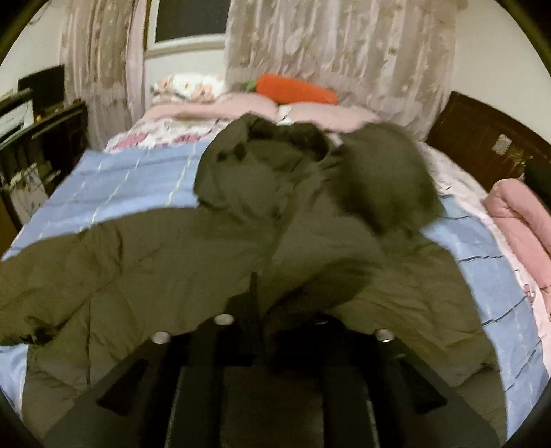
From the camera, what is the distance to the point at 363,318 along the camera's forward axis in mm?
174

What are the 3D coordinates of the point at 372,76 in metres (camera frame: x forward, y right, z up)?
(1.021, 0.655, 0.968)

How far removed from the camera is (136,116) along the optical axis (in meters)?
1.072

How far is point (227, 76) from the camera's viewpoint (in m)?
1.026

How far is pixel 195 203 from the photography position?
1.208ft

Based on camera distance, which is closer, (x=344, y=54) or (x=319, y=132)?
(x=319, y=132)

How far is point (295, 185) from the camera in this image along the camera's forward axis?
0.306 meters

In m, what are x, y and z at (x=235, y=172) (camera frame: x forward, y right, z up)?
(0.321, -0.058, 0.082)

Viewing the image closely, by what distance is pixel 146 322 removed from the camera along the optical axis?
0.180 m

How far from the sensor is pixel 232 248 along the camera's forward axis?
27.8 centimetres

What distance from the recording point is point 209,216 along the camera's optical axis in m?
0.312

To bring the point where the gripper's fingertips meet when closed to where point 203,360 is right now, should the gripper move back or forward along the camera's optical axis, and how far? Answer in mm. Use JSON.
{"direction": "back", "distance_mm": 74}

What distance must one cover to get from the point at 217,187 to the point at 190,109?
0.746 meters

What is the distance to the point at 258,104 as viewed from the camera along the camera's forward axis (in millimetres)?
928

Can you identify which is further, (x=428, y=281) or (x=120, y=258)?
(x=120, y=258)

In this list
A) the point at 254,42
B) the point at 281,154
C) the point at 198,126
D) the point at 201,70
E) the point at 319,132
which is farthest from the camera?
the point at 201,70

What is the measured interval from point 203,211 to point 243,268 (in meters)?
0.121

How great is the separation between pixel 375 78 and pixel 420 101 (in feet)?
1.354

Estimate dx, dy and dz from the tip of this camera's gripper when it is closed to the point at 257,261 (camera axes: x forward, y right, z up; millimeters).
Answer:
(142, -21, -11)

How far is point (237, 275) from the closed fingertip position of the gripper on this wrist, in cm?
13.3

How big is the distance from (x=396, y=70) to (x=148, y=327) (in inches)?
66.72

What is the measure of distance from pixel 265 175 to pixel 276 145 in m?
0.173

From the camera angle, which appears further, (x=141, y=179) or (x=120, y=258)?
(x=141, y=179)

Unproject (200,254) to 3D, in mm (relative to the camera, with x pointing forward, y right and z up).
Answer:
(262, -94, -38)

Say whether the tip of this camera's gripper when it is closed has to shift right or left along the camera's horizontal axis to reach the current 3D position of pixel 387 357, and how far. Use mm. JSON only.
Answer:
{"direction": "right", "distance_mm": 39}

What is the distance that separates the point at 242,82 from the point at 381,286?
1264 mm

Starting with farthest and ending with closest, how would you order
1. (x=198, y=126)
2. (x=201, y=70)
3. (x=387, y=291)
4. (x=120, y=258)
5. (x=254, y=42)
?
(x=201, y=70), (x=254, y=42), (x=198, y=126), (x=120, y=258), (x=387, y=291)
